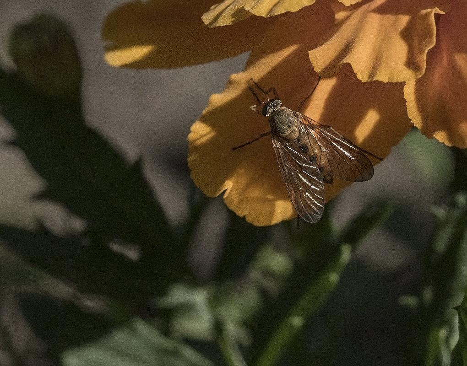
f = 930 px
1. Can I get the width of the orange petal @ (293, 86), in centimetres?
1.8 centimetres
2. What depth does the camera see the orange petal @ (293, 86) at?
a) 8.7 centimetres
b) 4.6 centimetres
a
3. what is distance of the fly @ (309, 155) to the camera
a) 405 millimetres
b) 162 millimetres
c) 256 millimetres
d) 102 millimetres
d
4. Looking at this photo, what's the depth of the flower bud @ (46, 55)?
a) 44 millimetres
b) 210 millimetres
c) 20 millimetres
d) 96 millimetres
d
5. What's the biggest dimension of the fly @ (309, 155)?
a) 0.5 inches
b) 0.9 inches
a
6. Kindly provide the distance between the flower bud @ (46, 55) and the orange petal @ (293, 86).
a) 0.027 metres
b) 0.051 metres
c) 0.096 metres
a
